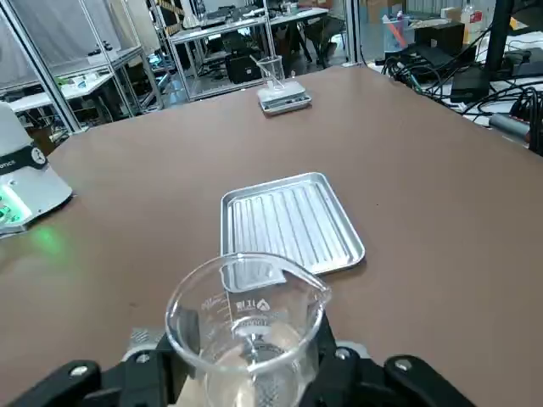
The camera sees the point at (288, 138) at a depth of 82.6 cm.
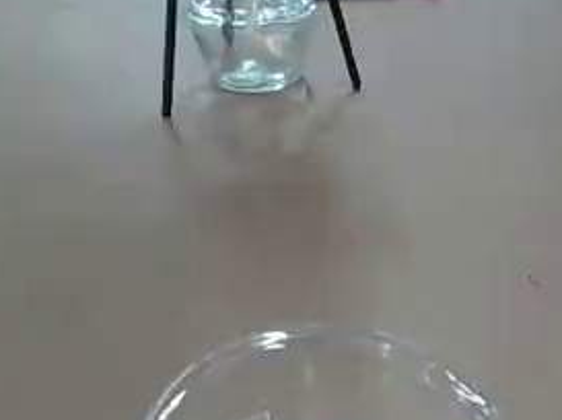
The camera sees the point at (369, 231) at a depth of 33.8 cm.
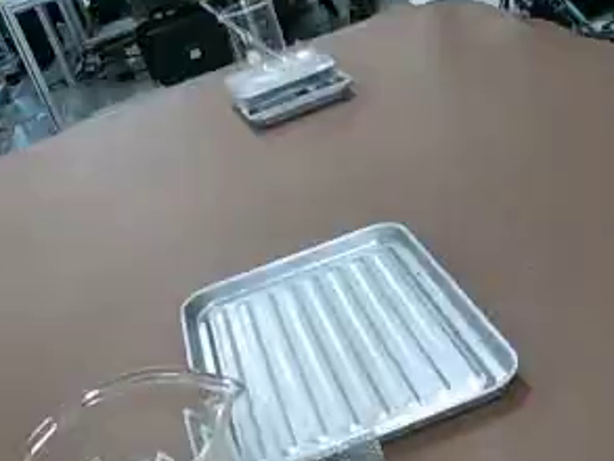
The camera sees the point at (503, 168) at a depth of 75.5 cm.
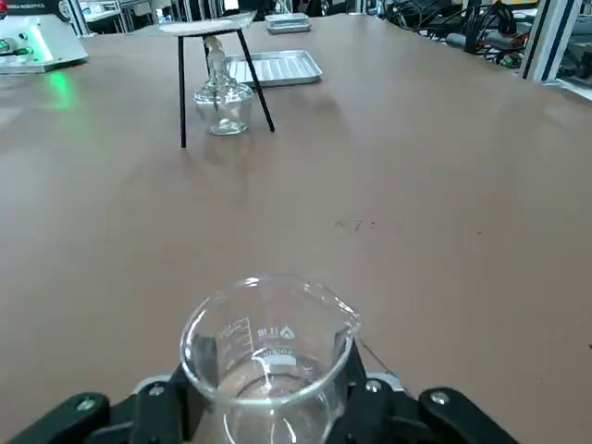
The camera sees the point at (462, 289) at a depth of 23.1 cm.
